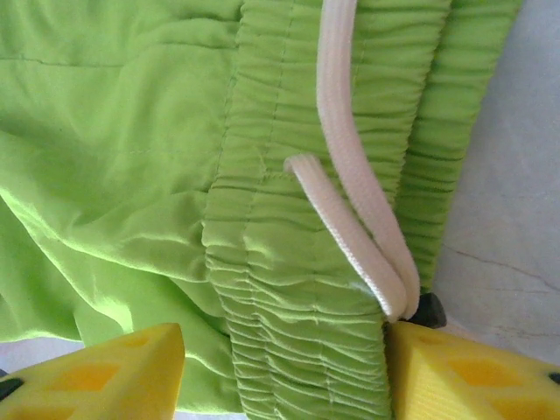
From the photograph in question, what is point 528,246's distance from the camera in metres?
0.085

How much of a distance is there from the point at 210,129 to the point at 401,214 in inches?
2.62

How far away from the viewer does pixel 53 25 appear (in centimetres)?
14.4

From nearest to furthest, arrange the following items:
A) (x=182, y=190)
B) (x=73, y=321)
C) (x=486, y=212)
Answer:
1. (x=486, y=212)
2. (x=182, y=190)
3. (x=73, y=321)

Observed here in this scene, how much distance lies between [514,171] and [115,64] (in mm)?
139

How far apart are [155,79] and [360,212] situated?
0.292ft

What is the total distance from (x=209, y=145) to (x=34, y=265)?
0.473 ft

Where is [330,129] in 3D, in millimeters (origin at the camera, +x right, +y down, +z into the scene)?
(12, -18, 76)

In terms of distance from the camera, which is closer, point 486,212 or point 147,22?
point 486,212

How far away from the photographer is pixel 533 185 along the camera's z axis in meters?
0.081

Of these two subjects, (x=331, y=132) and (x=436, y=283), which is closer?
(x=331, y=132)

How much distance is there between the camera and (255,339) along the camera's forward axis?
9.7cm

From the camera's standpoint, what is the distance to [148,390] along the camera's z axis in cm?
7.2

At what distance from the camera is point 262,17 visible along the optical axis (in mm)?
82

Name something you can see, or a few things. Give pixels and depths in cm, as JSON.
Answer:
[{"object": "drawstring", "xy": [349, 167], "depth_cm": 7.6}]

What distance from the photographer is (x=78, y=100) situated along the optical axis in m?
0.142

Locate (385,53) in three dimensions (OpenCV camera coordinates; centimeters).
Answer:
(2.4, -3.5, 7.6)

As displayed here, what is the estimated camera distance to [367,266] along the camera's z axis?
0.077 meters
